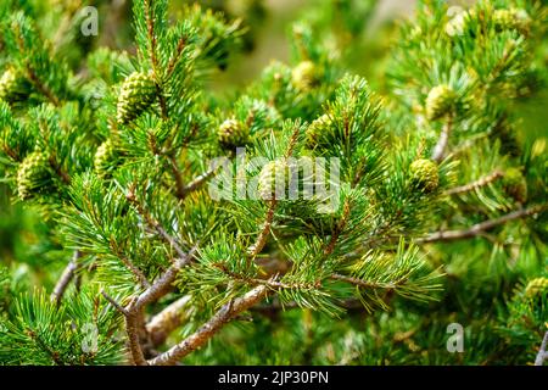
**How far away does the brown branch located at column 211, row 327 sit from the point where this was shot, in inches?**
36 inches

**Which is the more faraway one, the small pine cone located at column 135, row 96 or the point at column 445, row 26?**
The point at column 445, row 26

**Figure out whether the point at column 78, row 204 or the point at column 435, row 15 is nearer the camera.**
The point at column 78, row 204

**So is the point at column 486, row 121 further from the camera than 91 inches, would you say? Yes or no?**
No

